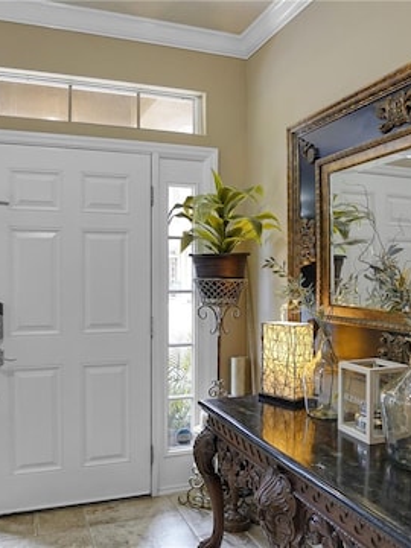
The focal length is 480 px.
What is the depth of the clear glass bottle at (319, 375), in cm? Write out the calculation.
Opposite edges: (319, 319), (319, 419)
Physical size ≈ 38.5 cm
Size in the image = 419 - 319 = 100 px
Distance = focal length * physical size / size in the image = 480 * 38.5 / 100 = 184.8 cm
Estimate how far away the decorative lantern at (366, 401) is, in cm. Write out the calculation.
Opposite edges: (371, 358), (371, 444)
Physical size ≈ 28.9 cm
Size in the image = 444 - 358 = 86 px
Distance = focal length * physical size / size in the image = 480 * 28.9 / 86 = 161.3 cm
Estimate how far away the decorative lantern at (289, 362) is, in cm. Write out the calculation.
Opposite edges: (287, 321), (285, 403)
Physical size ≈ 34.0 cm
Size in the image = sqrt((287 - 285)^2 + (403 - 321)^2) = 82 px
Distance = focal length * physical size / size in the image = 480 * 34.0 / 82 = 199.0 cm
